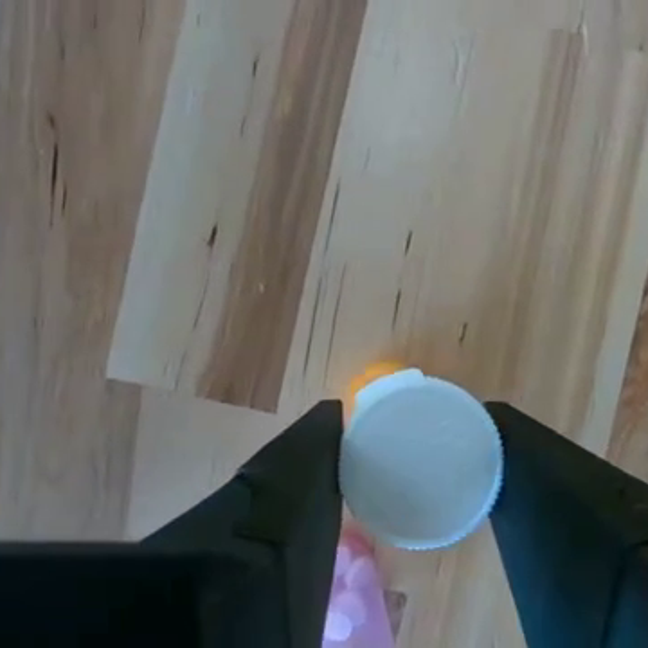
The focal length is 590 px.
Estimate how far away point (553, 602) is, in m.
0.076
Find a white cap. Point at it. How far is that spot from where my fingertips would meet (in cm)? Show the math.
Where the fingertips would meet: pixel (423, 431), depth ≈ 11.0 cm
White cap: pixel (418, 458), depth ≈ 8.9 cm
Ahead = object depth - fingertip depth = 8.9 - 11.0 = -2.1 cm
Right of the fingertips ≈ -0.3 cm
Down from the fingertips ≈ 0.1 cm
Straight-line distance = √(ahead² + right² + down²) = √((-2.1)² + (-0.3)² + 0.1²) = 2.1 cm
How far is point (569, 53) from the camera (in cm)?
15.4
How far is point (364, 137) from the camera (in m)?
0.152
